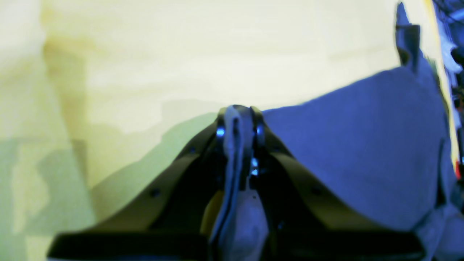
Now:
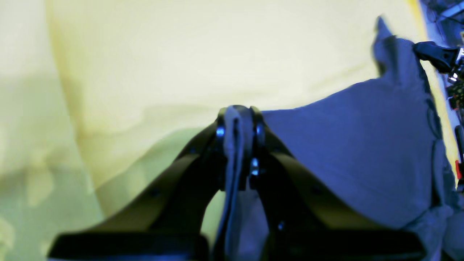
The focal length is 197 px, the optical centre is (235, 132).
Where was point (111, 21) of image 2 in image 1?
out of view
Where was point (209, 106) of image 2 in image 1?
[217, 52]
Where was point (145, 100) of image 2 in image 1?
[137, 29]
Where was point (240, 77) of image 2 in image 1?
[256, 24]
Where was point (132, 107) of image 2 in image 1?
[119, 34]
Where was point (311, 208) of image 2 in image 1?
on the gripper
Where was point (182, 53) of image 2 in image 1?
out of view
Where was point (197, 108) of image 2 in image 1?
[203, 51]
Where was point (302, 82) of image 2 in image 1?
[323, 44]
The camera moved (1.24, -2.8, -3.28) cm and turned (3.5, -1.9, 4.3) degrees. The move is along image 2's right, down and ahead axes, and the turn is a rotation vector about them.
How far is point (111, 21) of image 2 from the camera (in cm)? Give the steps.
In image 1: out of view, so can't triangulate
Depth ≈ 15.7 cm
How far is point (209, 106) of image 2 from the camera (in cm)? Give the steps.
In image 1: (217, 52)
Lens distortion: small
Without the rotation = (217, 52) rotated by (-3.5, 1.9, -4.3) degrees = (219, 67)
Disparity in y = 67 - 106 = -39 px
Pixels from centre = 67 - 132 = -65 px
Depth = (focal length * move down - pixels from centre * move ahead) / disparity = (197 * (-2.8) - (-65) * (-3.28)) / (-39) = (-551.6 - 213.2) / (-39) = -764.8 / (-39) = 19.6 cm
